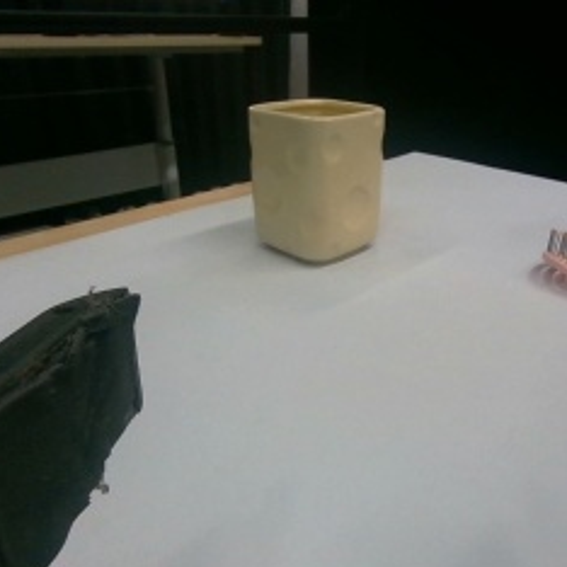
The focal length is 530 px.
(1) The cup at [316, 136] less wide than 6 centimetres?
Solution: No.
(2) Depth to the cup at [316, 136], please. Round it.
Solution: 35 centimetres.
